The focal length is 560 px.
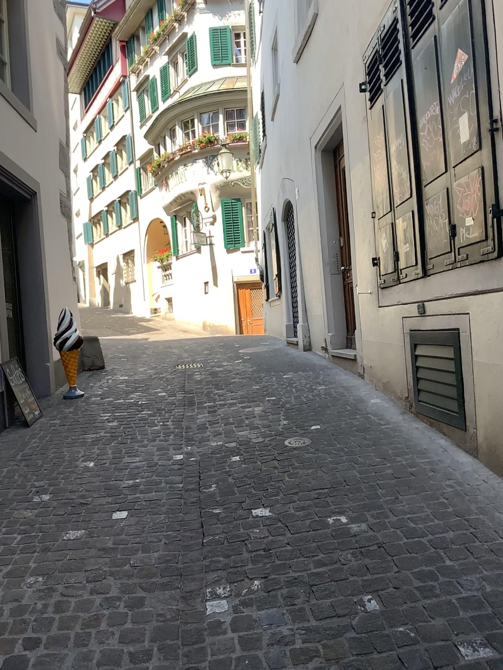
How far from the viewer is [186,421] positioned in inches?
184

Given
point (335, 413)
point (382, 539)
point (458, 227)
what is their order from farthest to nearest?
1. point (335, 413)
2. point (458, 227)
3. point (382, 539)

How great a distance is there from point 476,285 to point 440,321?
0.59 m

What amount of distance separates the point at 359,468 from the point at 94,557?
62.9 inches

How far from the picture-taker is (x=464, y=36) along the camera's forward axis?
3.02 meters

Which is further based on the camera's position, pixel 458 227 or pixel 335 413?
pixel 335 413

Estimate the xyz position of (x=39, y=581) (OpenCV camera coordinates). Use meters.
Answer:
(-0.91, 1.06, 2.40)

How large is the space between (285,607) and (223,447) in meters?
1.89

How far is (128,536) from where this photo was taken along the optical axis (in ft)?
9.11

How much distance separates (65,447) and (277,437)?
5.16 ft

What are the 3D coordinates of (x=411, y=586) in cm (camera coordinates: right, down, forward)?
(62, 99, 218)

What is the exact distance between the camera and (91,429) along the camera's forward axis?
4566 mm

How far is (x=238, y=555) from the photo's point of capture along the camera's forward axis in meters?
2.54

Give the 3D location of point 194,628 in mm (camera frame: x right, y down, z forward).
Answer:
(-216, 1089, 2064)

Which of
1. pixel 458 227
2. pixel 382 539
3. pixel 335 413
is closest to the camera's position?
pixel 382 539

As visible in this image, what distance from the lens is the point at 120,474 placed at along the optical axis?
361 centimetres

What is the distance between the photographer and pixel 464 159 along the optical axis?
3.12 m

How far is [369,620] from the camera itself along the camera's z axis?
2.01m

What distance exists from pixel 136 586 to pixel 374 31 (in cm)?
434

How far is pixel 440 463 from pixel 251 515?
47.8 inches

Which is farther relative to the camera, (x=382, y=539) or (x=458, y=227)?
(x=458, y=227)

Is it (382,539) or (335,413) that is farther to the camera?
(335,413)

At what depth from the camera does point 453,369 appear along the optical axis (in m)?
3.62
